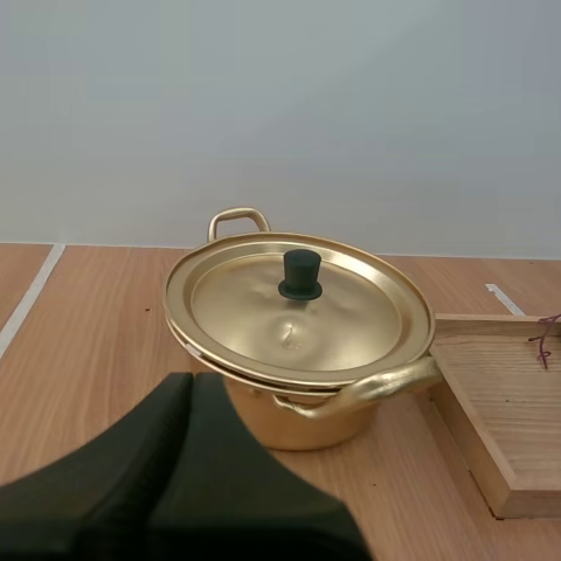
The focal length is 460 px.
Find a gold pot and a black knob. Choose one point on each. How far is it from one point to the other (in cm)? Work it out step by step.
Gold pot: at (318, 332), depth ≈ 26.2 cm
Black knob: at (299, 285), depth ≈ 28.1 cm
Difference in the image plane ≈ 2.8 cm
Depth difference = 28.1 - 26.2 = 1.9 cm
Total distance = sqrt(difference in the image plane^2 + depth difference^2) = sqrt(2.8^2 + 1.9^2) = 3.4 cm
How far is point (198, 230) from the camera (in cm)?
48.8
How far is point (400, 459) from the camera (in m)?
0.28
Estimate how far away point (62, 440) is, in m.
0.27
